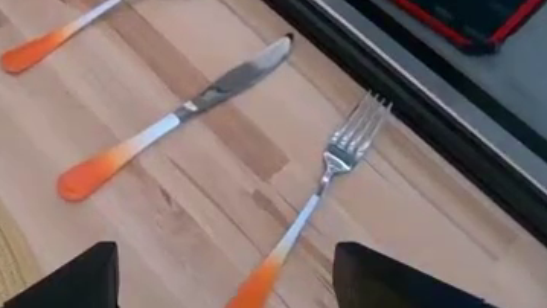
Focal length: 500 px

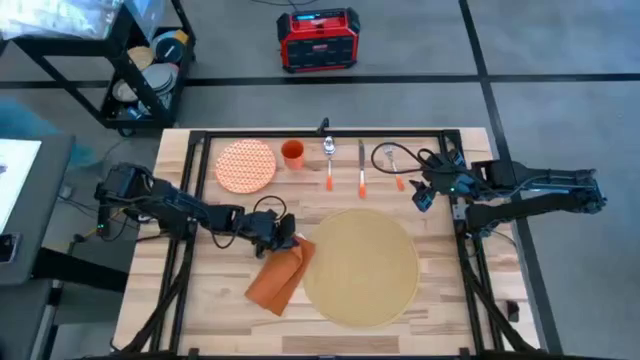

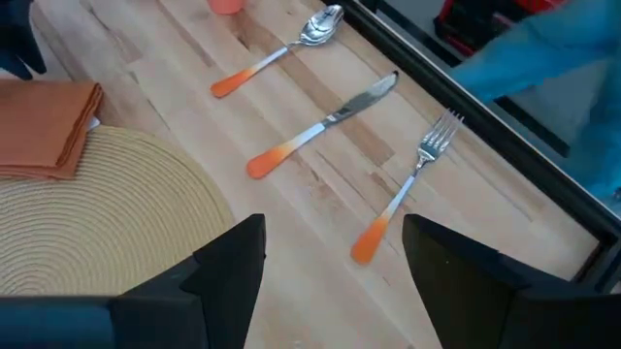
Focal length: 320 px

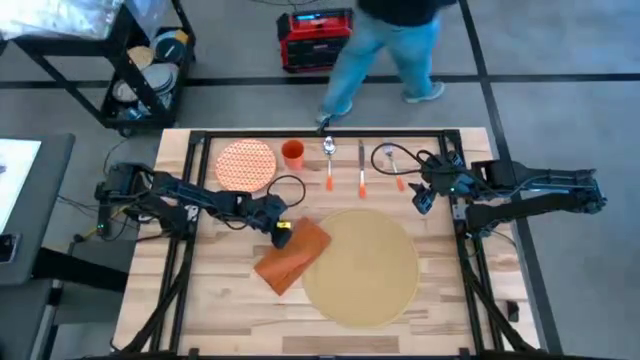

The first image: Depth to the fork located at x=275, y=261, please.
Approximately 336 mm

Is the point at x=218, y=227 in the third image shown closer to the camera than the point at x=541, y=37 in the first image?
Yes

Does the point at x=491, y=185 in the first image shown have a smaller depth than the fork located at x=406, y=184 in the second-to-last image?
No

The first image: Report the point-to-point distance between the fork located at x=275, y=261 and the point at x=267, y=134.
Approximately 98 mm

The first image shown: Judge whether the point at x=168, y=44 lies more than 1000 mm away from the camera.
No

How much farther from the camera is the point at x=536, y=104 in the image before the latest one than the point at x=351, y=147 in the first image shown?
1062 mm

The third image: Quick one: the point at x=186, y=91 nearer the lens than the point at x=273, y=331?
No

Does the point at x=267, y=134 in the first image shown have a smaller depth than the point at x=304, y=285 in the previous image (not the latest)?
No

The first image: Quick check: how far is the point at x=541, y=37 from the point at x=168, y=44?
Approximately 1721 mm

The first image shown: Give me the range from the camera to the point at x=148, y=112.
Approximately 365 mm

